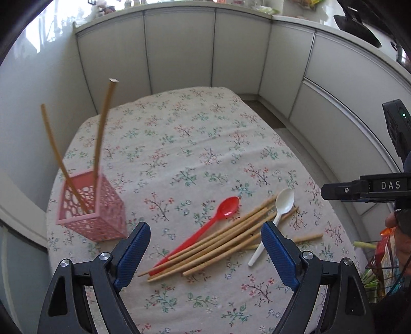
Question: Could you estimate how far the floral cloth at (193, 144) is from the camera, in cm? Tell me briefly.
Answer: About 36.4 cm.

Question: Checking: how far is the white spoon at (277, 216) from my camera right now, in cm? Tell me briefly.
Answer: It's about 25.5 cm away.

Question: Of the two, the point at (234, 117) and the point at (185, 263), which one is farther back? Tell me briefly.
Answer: The more distant is the point at (234, 117).

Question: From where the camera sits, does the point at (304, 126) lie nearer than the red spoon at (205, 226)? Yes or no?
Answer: No.

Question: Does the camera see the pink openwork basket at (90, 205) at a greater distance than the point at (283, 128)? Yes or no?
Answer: No.

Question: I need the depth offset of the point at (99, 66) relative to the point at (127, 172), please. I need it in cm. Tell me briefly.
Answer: The gap is 26.9 cm.

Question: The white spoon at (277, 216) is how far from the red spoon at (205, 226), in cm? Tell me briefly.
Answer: Somewhere around 12.8 cm.

